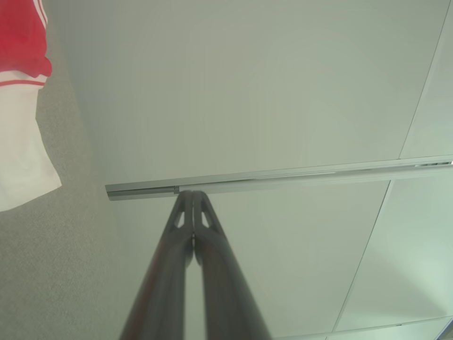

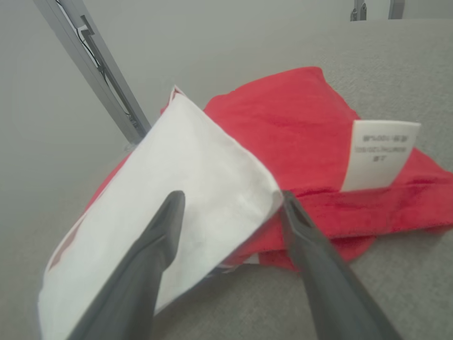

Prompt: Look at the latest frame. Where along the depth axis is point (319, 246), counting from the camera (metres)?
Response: The estimated depth of point (319, 246) from the camera is 0.071 metres.

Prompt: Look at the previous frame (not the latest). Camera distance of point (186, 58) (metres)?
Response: Point (186, 58) lies at roughly 0.596 metres from the camera.

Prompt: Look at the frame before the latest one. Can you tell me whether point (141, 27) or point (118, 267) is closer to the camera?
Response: Point (141, 27) and point (118, 267) differ in depth, and the closer of them is point (118, 267).

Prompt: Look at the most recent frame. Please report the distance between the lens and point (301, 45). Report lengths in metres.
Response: Point (301, 45) has a depth from the camera of 0.447 metres.

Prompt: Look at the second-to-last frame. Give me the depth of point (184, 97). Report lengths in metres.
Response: In camera coordinates, point (184, 97) has a depth of 0.635 metres.

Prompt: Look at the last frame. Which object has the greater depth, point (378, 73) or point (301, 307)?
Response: Ranking point (378, 73) and point (301, 307) by depth, the farther comes out as point (378, 73).

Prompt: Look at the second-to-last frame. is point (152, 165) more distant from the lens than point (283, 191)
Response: No.

